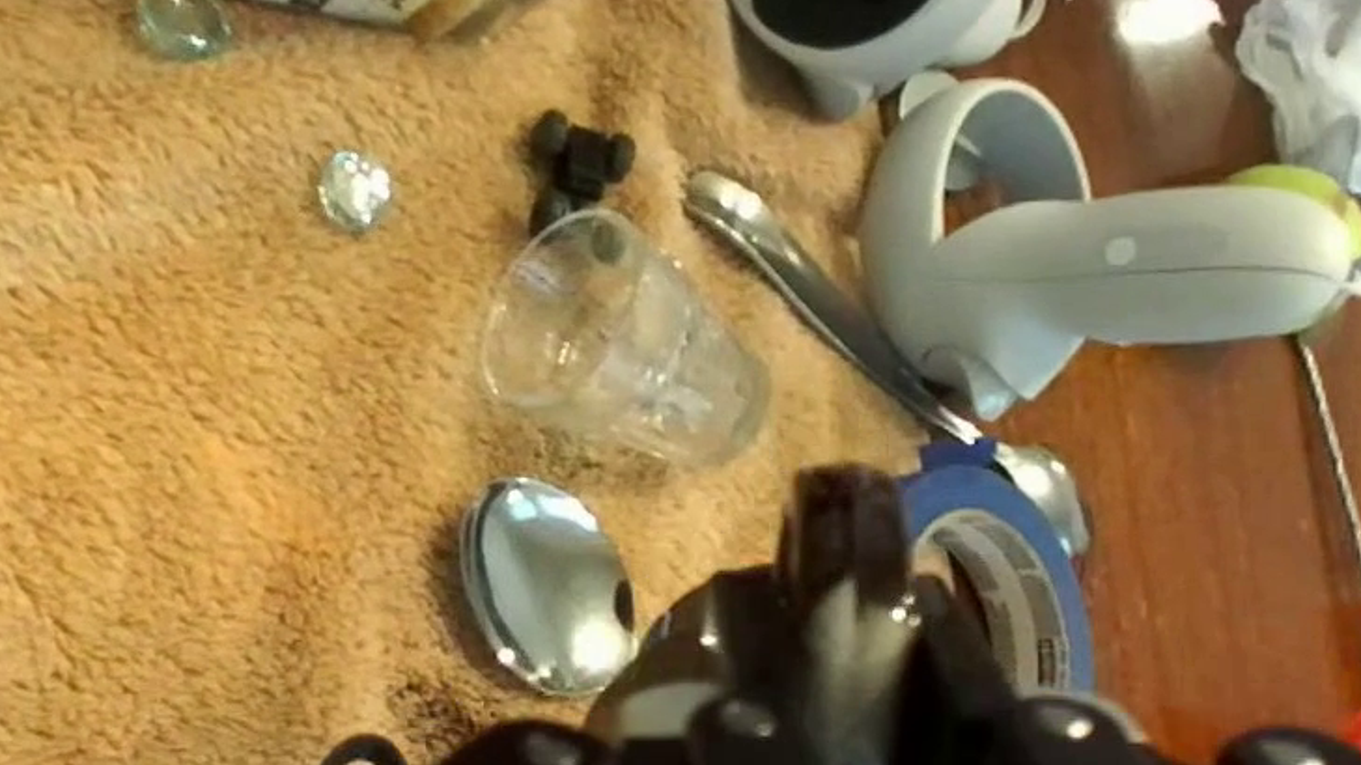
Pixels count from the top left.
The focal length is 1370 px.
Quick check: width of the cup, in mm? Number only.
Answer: 48
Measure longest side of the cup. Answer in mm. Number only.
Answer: 72
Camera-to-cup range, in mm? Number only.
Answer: 329
